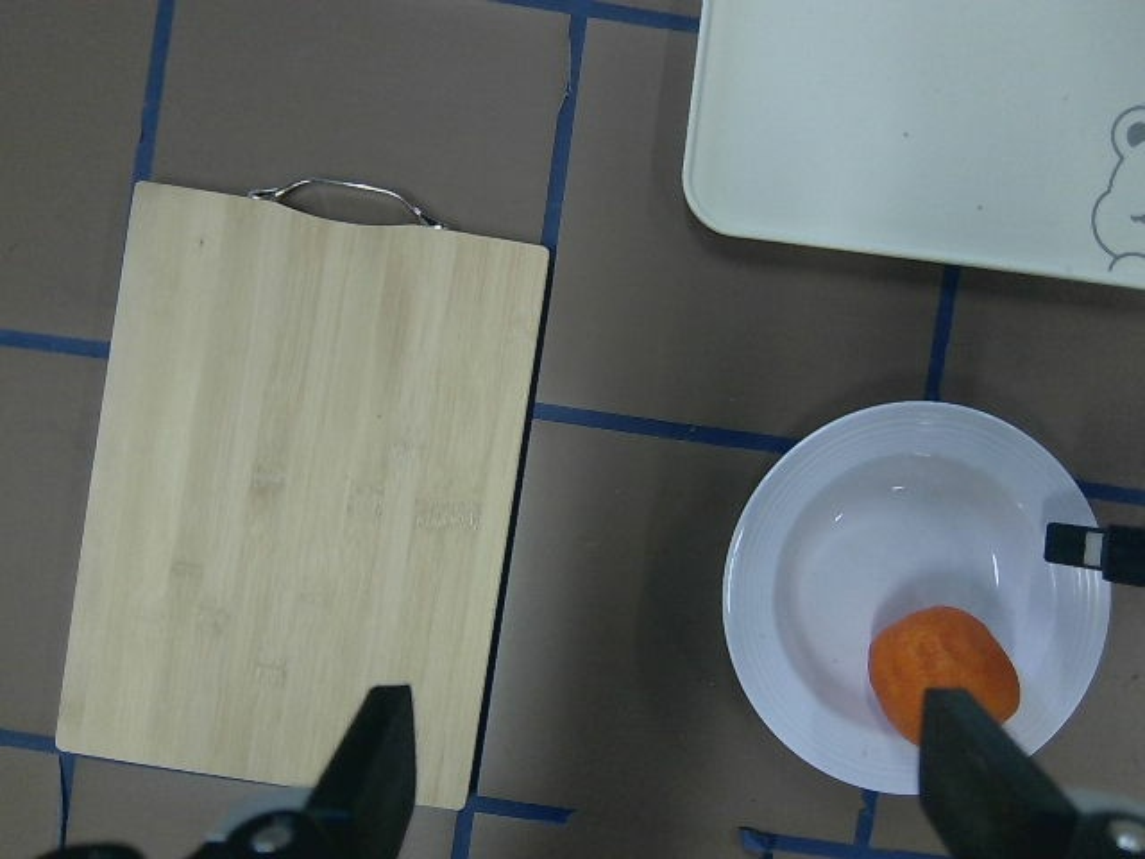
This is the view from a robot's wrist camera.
(1) Which way does the orange seen at (x=943, y=648) travel if it's shoved outward, away from the photo's middle, left or right?
Solution: Right
(2) Swinging the camera to the left, is the orange seen at (x=943, y=648) lost from view earlier or later than the middle of the current shot?
Solution: Earlier
